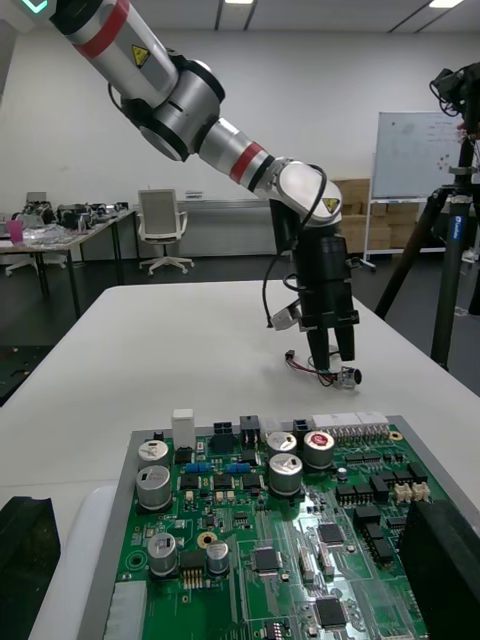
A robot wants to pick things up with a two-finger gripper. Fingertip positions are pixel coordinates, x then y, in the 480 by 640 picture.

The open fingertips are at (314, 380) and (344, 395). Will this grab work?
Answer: No

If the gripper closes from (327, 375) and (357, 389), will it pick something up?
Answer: No

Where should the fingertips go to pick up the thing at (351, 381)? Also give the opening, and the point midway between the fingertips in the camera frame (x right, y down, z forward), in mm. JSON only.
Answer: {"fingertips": [[325, 384], [373, 384]], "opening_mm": 75, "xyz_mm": [180, 99, 612]}

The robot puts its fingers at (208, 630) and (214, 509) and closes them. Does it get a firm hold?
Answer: Yes

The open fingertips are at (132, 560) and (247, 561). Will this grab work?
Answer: Yes

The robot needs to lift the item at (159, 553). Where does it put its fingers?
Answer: [[152, 526], [234, 598]]

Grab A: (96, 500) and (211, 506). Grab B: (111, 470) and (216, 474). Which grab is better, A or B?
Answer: A

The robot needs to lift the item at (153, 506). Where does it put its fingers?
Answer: [[117, 502], [191, 487]]

